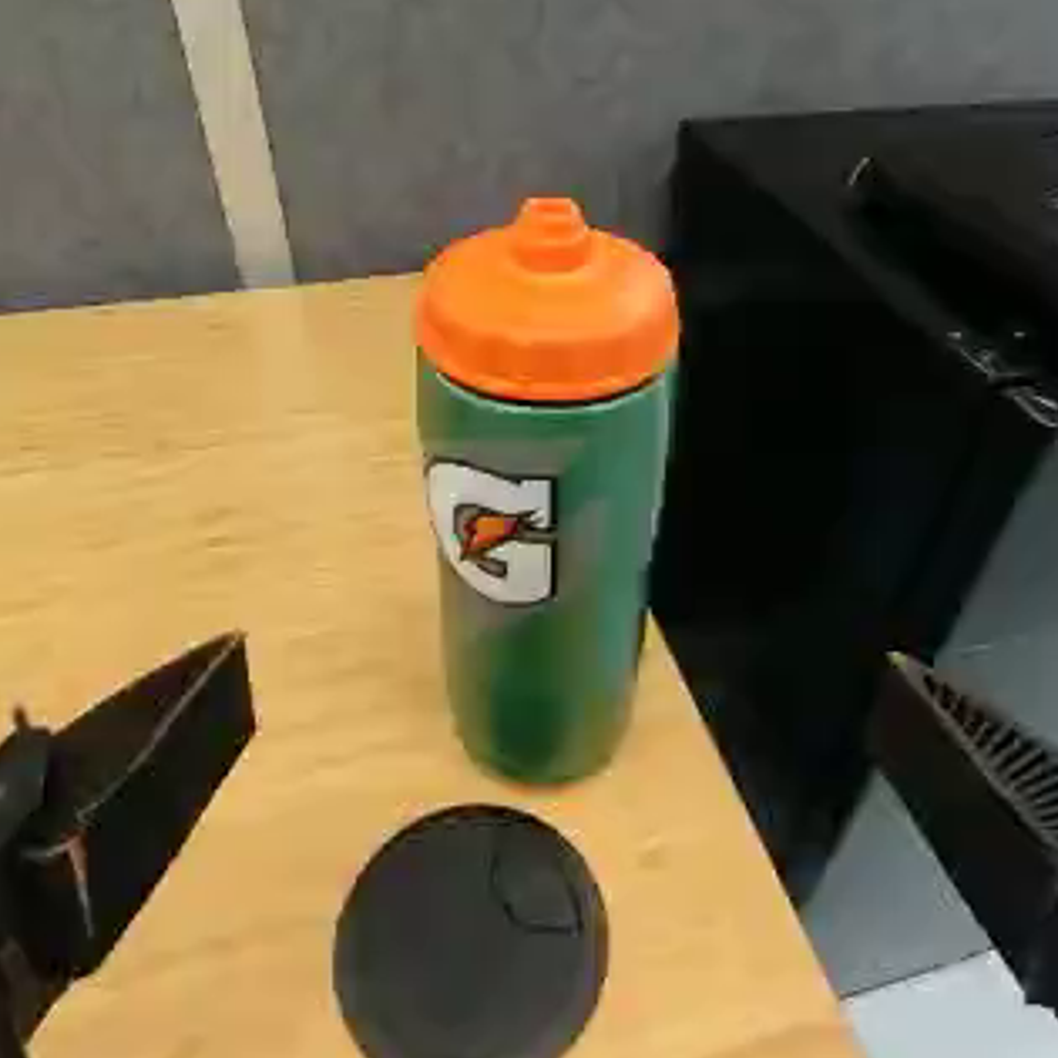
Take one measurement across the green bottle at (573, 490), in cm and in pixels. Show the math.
Real size ~ 6.3 cm
Edges: (424, 490), (659, 490)
Size in pixels = 659 - 424 = 235 px
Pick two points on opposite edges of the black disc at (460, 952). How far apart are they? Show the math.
Real size ~ 8.6 cm
Edges: (337, 952), (606, 952)
Size in pixels = 606 - 337 = 269 px
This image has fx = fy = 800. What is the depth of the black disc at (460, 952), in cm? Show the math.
Depth = focal length * real size / size in pixels = 800 * 8.6 / 269 = 25.6 cm
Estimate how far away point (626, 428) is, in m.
0.194
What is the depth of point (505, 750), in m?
0.283
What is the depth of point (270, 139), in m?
0.548
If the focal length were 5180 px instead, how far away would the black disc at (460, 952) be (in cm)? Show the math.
Depth = focal length * real size / size in pixels = 5180 * 8.6 / 269 = 165.6 cm
